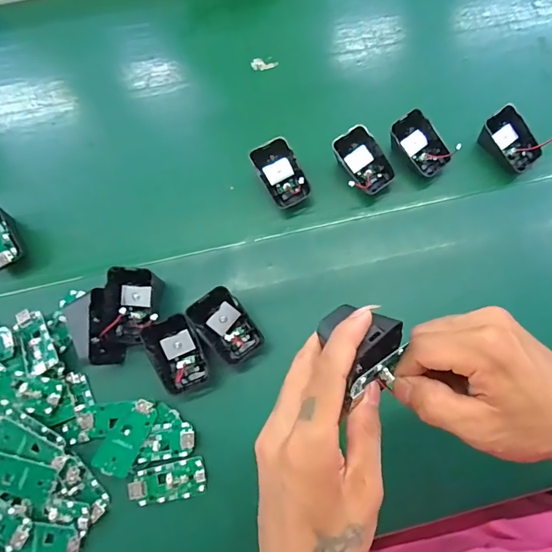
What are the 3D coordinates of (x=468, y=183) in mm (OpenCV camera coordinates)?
(224, -107, 446)

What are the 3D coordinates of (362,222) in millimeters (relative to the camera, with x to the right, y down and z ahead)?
(97, -57, 436)

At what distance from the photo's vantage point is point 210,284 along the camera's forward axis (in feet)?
1.484

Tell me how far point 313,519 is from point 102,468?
26.3 centimetres

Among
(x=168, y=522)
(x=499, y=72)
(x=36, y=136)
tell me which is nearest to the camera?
(x=168, y=522)

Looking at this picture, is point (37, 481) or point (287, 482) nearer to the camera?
point (287, 482)

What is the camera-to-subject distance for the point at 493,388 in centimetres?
20.3

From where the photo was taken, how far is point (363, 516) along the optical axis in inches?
8.41

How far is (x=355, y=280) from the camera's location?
43.2cm

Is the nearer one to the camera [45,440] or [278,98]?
[45,440]

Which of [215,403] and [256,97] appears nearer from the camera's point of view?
[215,403]

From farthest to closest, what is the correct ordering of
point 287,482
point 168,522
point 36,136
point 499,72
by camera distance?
point 36,136 > point 499,72 > point 168,522 > point 287,482

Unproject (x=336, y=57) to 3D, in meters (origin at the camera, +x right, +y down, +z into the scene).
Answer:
(0.082, -0.274, 0.517)

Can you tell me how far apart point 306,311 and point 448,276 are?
0.155m

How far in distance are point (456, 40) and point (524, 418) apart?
480mm

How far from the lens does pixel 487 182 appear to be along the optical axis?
44.4 centimetres

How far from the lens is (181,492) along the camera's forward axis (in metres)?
0.404

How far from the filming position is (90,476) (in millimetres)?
422

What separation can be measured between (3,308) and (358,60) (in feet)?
1.568

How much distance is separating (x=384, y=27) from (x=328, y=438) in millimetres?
523

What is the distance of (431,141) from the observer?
0.441 meters

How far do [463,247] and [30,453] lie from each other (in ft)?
1.459

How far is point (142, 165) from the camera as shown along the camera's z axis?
1.745 ft
